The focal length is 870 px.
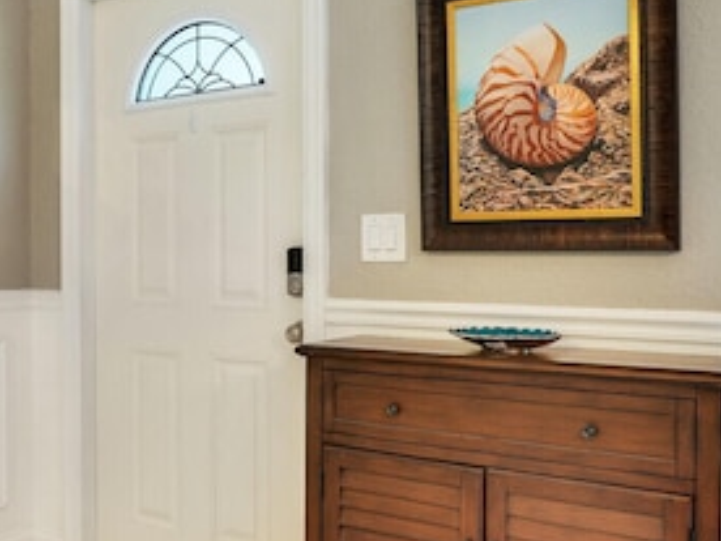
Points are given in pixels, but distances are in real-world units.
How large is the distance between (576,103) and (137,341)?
61.3 inches

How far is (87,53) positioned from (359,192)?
1181 mm

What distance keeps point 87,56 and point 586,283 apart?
180cm

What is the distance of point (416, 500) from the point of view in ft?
6.50

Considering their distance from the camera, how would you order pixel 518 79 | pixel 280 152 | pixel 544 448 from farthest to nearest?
pixel 280 152 > pixel 518 79 > pixel 544 448

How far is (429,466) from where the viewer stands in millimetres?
1964

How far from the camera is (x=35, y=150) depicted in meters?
2.97

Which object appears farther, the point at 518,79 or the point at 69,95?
the point at 69,95

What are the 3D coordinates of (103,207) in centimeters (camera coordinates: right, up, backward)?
(-89, 22, -292)

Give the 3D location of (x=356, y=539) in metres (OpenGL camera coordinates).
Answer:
(-0.02, -0.62, -2.06)

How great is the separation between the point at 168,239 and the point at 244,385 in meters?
0.54

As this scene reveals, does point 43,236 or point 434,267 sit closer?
point 434,267

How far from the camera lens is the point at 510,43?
2206 mm

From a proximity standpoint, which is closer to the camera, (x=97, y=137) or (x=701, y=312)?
(x=701, y=312)

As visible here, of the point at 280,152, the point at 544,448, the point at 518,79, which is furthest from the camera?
the point at 280,152

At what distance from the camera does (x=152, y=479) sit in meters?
2.84

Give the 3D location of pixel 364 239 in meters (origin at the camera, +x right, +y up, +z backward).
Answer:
(0.00, 0.08, -2.40)

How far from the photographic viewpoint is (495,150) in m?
2.22

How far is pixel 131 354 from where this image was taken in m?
2.88

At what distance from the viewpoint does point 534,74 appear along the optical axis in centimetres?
218

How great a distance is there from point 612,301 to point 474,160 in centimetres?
46

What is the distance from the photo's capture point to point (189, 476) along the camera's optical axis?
276 cm

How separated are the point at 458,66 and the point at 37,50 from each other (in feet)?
5.11
